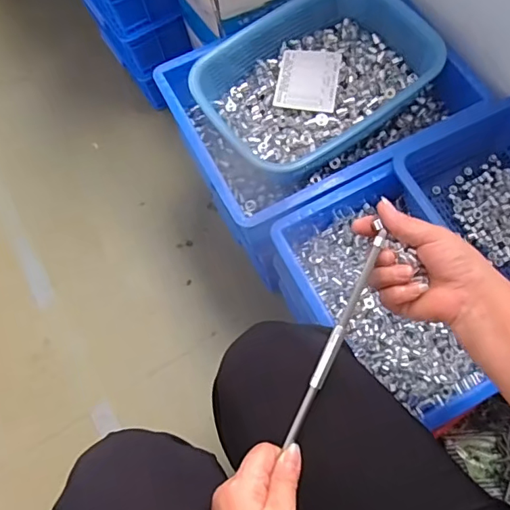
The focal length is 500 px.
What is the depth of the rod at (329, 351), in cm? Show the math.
Endpoints: (385, 229), (287, 448)
True size ~ 21.0 cm
Size in pixels = sqrt((385 - 287)**2 + (448 - 229)**2) = 240 px
Depth = focal length * true size / size in pixels = 500 * 21.0 / 240 = 43.8 cm
